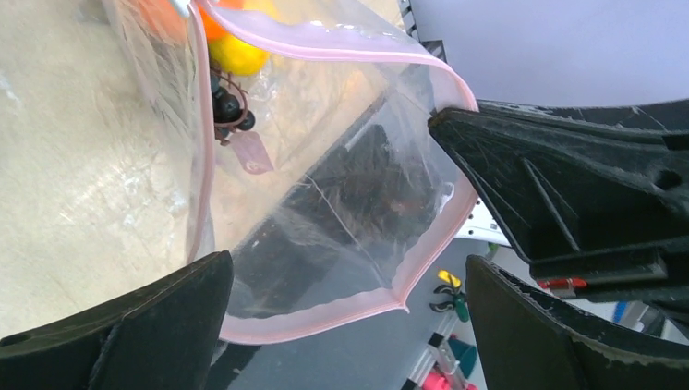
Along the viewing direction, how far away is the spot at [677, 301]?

0.165 m

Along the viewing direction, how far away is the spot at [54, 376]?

0.065 m

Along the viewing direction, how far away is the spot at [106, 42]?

0.320 m

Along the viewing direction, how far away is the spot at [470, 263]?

0.136 m

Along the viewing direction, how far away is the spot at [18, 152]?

0.297 m

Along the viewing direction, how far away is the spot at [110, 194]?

0.346 m

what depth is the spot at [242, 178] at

0.434 m

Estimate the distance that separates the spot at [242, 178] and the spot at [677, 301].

0.376 m

